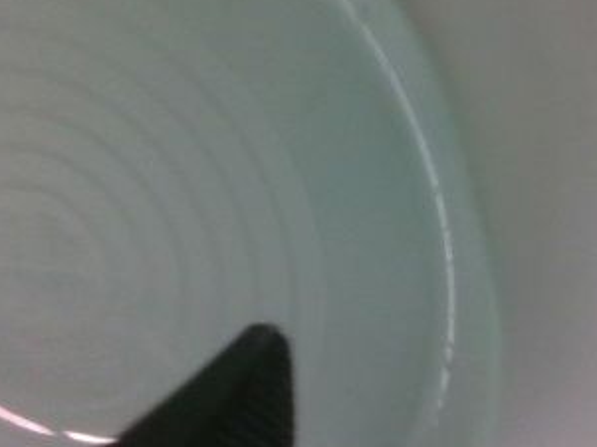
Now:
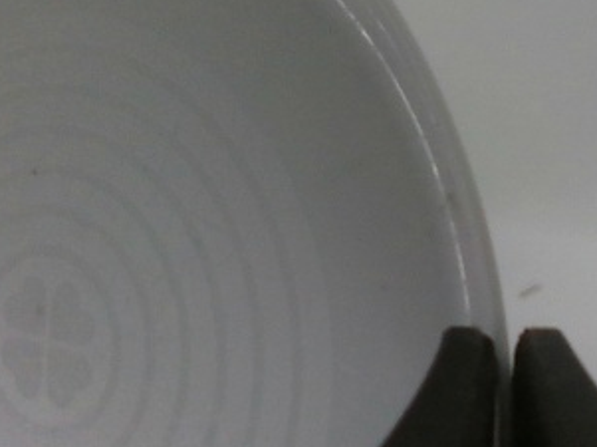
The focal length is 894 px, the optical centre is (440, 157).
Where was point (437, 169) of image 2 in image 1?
out of view
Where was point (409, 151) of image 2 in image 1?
out of view
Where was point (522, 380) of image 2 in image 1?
on the gripper
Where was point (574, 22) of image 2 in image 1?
out of view
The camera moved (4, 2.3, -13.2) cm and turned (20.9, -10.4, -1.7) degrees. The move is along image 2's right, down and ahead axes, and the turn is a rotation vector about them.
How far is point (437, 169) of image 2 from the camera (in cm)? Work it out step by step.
Match in image 1: out of view, so can't triangulate
Depth ≈ 27.6 cm
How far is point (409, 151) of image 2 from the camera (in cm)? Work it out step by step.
Match in image 1: out of view, so can't triangulate
Depth ≈ 27.7 cm
